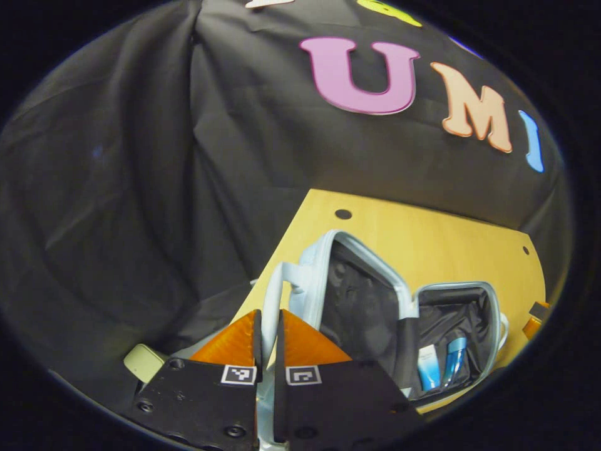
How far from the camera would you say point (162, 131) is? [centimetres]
42.4

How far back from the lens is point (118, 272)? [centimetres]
37.7

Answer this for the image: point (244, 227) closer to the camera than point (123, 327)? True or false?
False.

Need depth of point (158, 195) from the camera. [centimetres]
48.2

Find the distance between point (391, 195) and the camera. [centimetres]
63.4

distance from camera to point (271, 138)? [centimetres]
59.8

